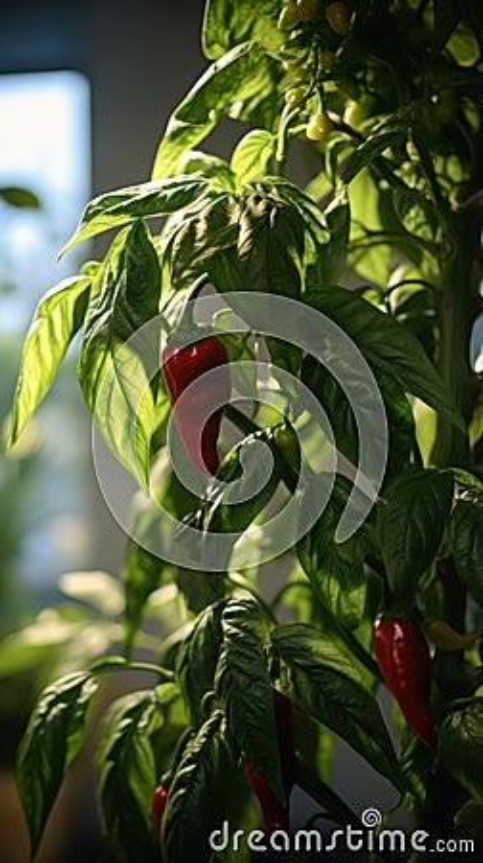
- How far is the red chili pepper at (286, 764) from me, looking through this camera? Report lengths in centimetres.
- Depth: 94.1 cm.
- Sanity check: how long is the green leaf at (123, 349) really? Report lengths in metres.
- It's about 0.114 m long.
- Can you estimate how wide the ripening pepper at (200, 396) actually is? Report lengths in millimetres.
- Approximately 27 mm.
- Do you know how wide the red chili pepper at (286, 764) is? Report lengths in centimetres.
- About 2.3 cm.
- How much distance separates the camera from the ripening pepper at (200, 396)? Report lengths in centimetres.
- 91.6 cm.
